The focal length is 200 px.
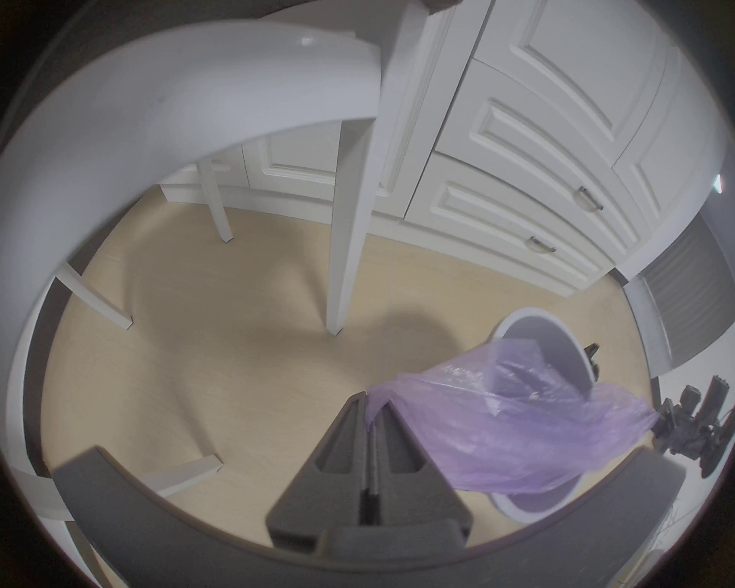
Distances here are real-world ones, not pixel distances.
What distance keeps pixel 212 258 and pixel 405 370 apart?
0.51m

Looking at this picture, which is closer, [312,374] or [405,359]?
[312,374]

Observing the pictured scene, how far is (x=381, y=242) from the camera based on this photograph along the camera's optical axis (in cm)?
53.3

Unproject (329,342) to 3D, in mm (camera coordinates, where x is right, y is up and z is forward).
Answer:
(-70, -91, 368)

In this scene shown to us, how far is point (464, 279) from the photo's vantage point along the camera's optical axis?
0.53m

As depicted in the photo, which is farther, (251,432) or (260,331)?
(260,331)

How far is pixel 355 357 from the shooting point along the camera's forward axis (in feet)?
1.19

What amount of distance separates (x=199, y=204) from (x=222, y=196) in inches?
4.95

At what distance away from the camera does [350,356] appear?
1.186ft

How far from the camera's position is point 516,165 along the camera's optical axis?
0.29 m

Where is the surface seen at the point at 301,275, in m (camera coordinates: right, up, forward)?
(-0.145, 0.042, 0.429)

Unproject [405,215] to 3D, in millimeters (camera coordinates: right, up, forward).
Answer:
(95, 193, 461)

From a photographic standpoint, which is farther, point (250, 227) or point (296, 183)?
point (250, 227)

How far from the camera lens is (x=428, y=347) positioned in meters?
0.40

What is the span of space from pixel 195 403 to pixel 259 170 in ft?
1.66

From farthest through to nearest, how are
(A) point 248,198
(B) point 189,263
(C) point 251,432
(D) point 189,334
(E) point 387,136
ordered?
(A) point 248,198
(B) point 189,263
(D) point 189,334
(C) point 251,432
(E) point 387,136

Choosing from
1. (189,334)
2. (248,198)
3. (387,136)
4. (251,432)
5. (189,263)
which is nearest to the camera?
(387,136)

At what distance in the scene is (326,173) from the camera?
15.40 inches

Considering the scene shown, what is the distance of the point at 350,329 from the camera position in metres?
0.39

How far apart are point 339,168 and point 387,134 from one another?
0.04 metres

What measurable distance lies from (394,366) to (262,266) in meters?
0.36

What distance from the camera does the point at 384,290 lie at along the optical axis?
1.486ft

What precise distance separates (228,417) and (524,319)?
455mm
